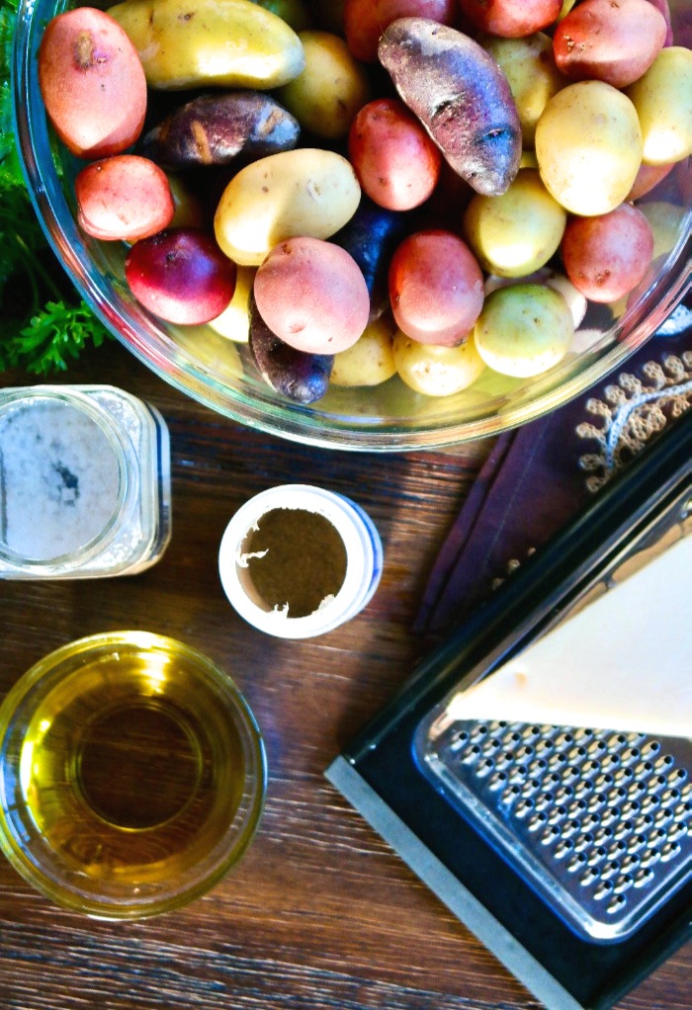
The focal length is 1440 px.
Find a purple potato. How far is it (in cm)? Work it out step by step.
Pixel: (457, 100)
Edges: (402, 17), (511, 181)
Apparent size = sqrt((511 - 402)^2 + (181 - 17)^2) = 197 px
True size: about 6.5 cm
Depth = focal length * true size / apparent size = 1440 * 6.5 / 197 = 47.5 cm
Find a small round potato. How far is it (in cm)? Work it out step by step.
Pixel: (91, 84)
Edges: (75, 9), (107, 154)
Apparent size = sqrt((107 - 75)^2 + (154 - 9)^2) = 148 px
True size: about 4.9 cm
Depth = focal length * true size / apparent size = 1440 * 4.9 / 148 = 47.7 cm
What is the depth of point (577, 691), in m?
0.561
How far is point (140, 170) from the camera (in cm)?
48.2
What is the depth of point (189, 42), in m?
0.485
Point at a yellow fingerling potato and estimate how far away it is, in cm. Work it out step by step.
Pixel: (285, 202)
Edges: (216, 233), (354, 172)
Apparent size = sqrt((354 - 216)^2 + (233 - 172)^2) = 151 px
True size: about 5.1 cm
Depth = focal length * true size / apparent size = 1440 * 5.1 / 151 = 48.6 cm
